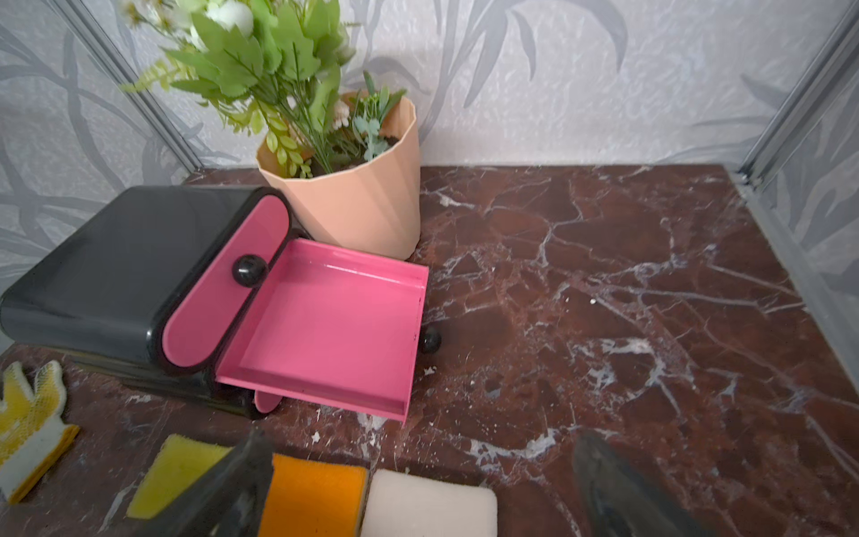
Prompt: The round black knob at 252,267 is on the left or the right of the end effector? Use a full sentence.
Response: The side of the gripper that the round black knob at 252,267 is on is the left.

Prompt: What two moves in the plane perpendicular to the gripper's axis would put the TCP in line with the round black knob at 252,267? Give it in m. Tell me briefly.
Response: Move 0.157 meters left and 0.034 meters down.

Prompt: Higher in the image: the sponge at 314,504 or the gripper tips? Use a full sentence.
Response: In the image, the gripper tips appear higher than the sponge at 314,504.

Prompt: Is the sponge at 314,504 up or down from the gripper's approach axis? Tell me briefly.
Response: The gripper should go down.

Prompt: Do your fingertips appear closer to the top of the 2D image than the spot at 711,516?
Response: Yes.

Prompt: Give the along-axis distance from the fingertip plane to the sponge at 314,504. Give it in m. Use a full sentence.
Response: Measured along the approach axis, the fingertips are short of the sponge at 314,504 by 0.097 meters.

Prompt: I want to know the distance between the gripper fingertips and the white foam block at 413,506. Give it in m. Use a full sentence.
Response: The separation between the fingertips and the white foam block at 413,506 measures 0.218 meters.

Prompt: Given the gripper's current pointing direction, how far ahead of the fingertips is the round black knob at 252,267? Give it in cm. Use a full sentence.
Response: The approach depth from the fingertips to the round black knob at 252,267 is about 18.8 centimeters.

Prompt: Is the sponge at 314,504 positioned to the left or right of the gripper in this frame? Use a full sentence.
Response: To bring the tool in line with the sponge at 314,504, nudge it left.

